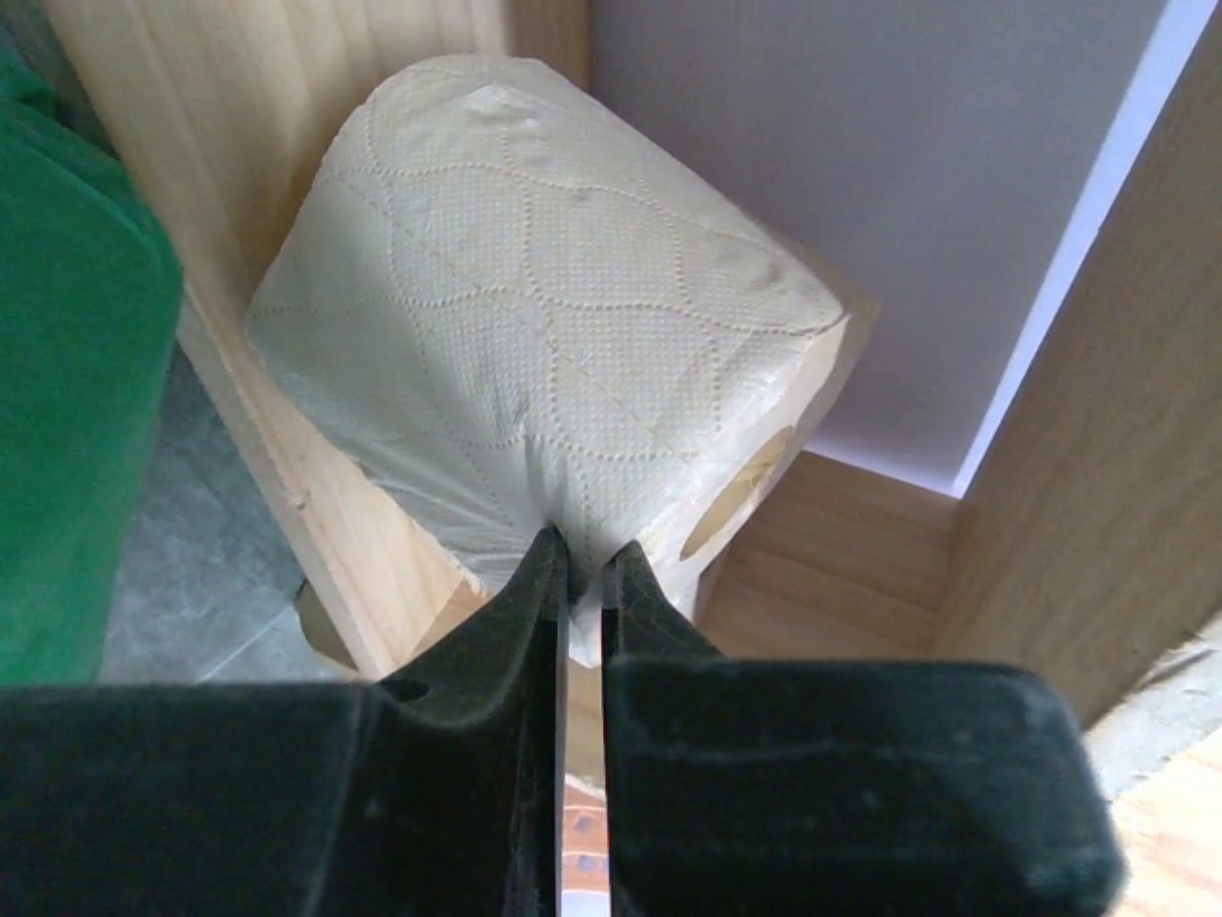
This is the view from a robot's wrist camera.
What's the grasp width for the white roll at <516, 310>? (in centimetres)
11.6 cm
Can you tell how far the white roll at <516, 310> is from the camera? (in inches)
5.5 in
